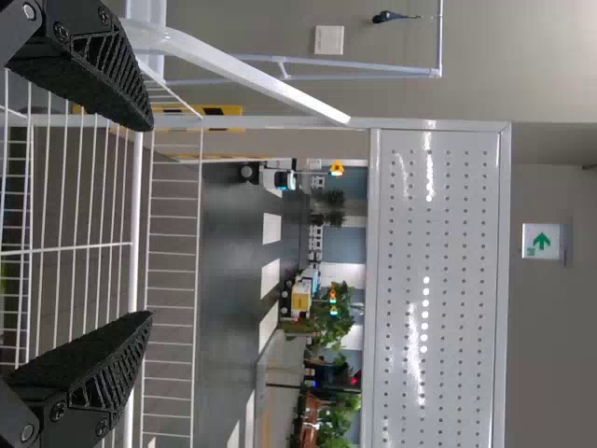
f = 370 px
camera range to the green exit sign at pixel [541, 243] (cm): 231.7
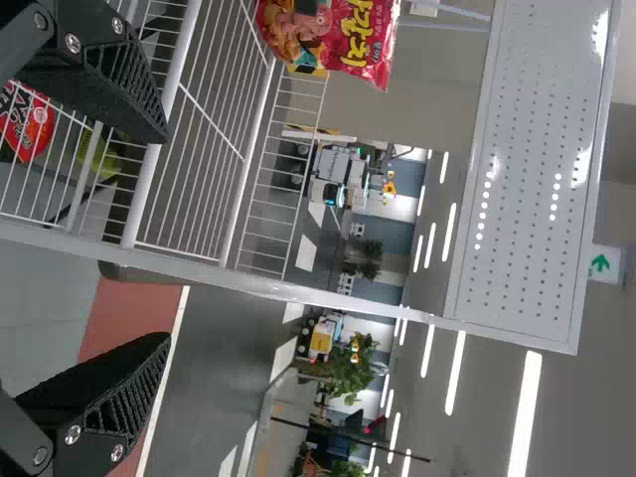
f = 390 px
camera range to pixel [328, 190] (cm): 471.9
